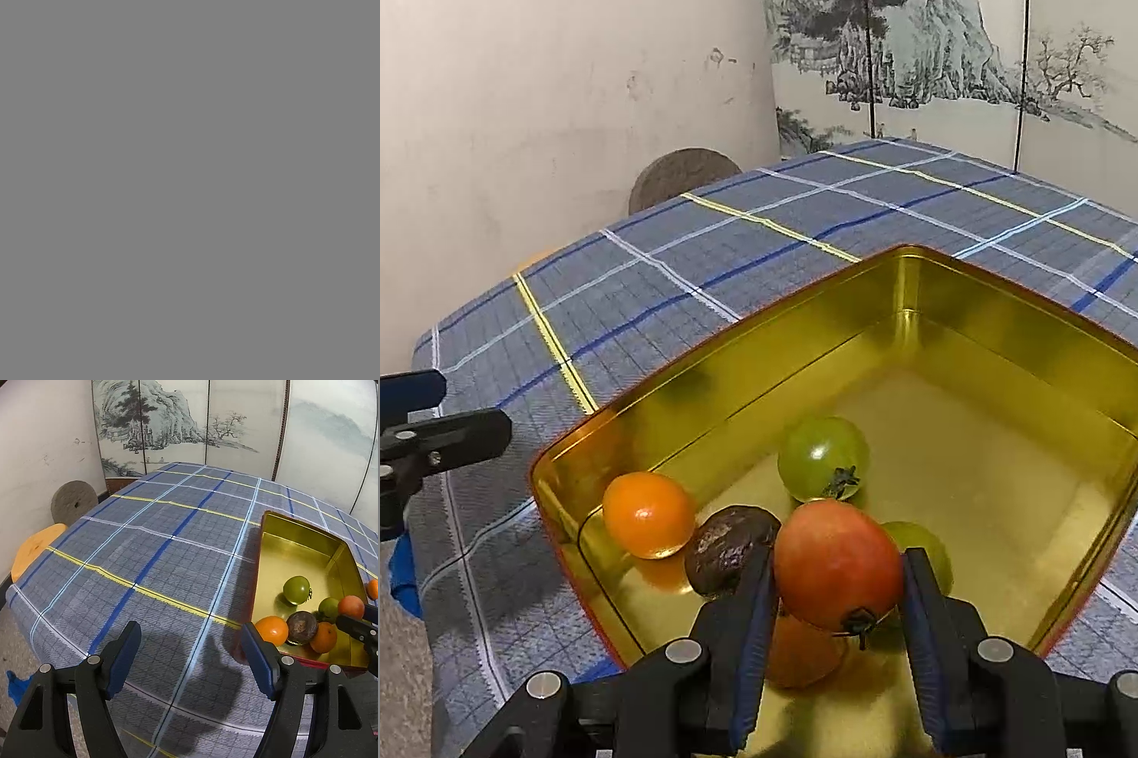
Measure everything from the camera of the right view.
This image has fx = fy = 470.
the green tomato at pixel 824,457 z-depth (m) = 0.175
direct distance the gold tin at pixel 1031,319–the green tomato at pixel 824,457 (m) = 0.136
measured distance pixel 1134,524 to the brown wrinkled fruit at pixel 728,550 (m) = 0.176
real distance pixel 1042,592 to pixel 591,451 (m) = 0.194
nearer to lens (the brown wrinkled fruit at pixel 728,550 / the gold tin at pixel 1031,319) = brown wrinkled fruit
pixel 591,451 depth (m) = 0.193
depth order pixel 1048,701 vs pixel 1052,559 - farther = pixel 1052,559
pixel 1052,559 to pixel 1048,701 straight line (m) = 0.129
